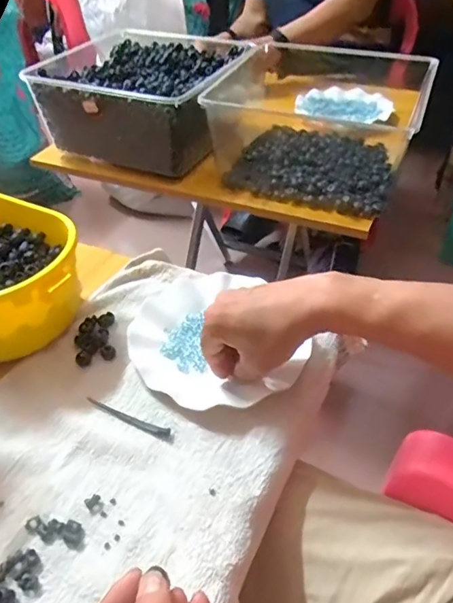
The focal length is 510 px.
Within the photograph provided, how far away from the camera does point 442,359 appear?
0.41m

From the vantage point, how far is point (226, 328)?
1.434 feet

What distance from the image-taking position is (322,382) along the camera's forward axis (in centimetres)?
52.5

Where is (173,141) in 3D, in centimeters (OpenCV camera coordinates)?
(-8.1, -24.6, 78.7)

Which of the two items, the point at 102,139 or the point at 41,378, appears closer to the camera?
the point at 41,378

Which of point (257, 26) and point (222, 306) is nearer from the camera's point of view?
point (222, 306)

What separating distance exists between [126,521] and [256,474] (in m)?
0.11

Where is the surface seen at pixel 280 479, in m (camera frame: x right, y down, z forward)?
(0.047, 0.154, 0.438)

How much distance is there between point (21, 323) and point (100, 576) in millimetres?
239

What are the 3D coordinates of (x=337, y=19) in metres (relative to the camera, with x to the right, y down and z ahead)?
(0.259, -0.662, 1.211)

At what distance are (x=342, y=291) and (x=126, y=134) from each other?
1.786ft

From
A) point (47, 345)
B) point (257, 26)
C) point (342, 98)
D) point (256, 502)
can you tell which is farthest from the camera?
point (257, 26)

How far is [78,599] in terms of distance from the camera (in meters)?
0.36

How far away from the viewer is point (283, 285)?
437 mm

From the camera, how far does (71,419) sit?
464 millimetres

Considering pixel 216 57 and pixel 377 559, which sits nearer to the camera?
pixel 377 559

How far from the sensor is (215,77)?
2.590 feet

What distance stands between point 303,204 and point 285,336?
395 mm

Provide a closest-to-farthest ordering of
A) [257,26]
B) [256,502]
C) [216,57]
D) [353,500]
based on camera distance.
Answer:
[256,502]
[353,500]
[216,57]
[257,26]

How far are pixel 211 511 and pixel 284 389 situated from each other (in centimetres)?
13.3

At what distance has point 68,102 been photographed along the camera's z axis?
2.629 ft

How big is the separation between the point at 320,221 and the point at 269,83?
527 mm

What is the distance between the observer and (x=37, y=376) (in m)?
0.51
